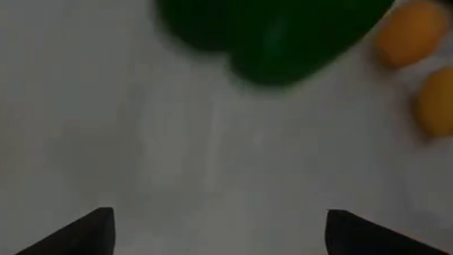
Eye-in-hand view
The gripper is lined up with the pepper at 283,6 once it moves 1.2 cm to the right and 6.1 cm up.
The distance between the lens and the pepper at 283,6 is 9.1 cm.
